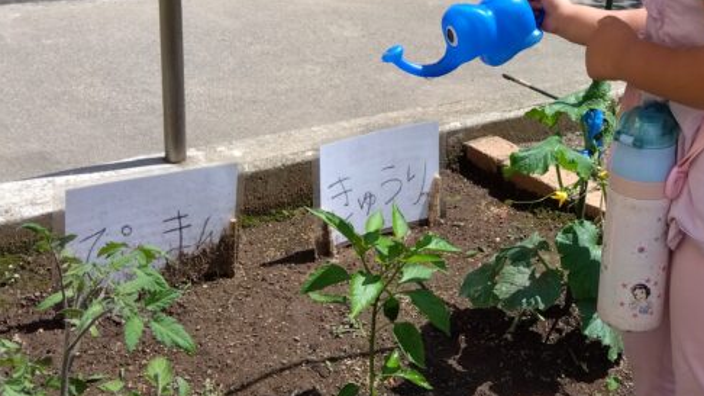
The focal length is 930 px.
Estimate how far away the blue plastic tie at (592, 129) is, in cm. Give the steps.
Edges: (591, 108), (596, 154)
Real size ≈ 9.5 cm
Size in pixels = √((596 - 591)² + (154 - 108)²) = 46 px
Distance = focal length × real size / size in pixels = 930 × 9.5 / 46 = 192.1 cm
